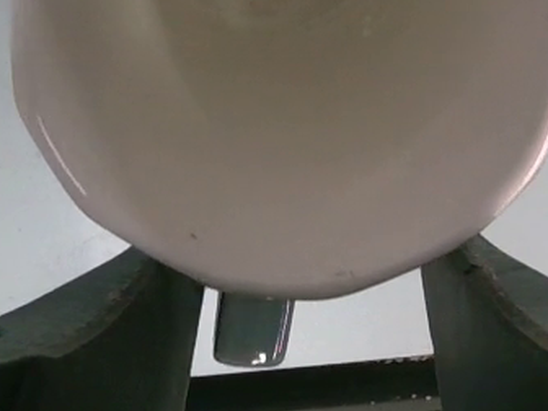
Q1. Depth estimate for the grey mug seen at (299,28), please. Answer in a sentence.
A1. The depth of the grey mug seen at (299,28) is 18.9 cm.

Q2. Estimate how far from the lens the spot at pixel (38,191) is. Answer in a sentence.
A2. The spot at pixel (38,191) appears at a camera distance of 22.8 cm.

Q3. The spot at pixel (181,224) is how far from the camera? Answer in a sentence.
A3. The spot at pixel (181,224) lies at roughly 10.8 cm from the camera.

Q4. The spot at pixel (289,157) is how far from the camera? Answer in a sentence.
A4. From the viewpoint of this photo, the spot at pixel (289,157) is 12.9 cm away.

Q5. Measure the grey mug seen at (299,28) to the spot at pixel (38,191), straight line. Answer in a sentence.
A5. The direct distance between the grey mug seen at (299,28) and the spot at pixel (38,191) works out to 10.9 cm.

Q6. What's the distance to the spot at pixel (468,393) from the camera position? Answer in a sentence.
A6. The spot at pixel (468,393) appears at a camera distance of 10.3 cm.

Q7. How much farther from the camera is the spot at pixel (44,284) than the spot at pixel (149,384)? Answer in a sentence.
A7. Measured from the camera, the spot at pixel (44,284) sits behind the spot at pixel (149,384) by 14.2 cm.

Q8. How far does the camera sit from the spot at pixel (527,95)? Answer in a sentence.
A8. The camera is separated from the spot at pixel (527,95) by 10.0 cm.

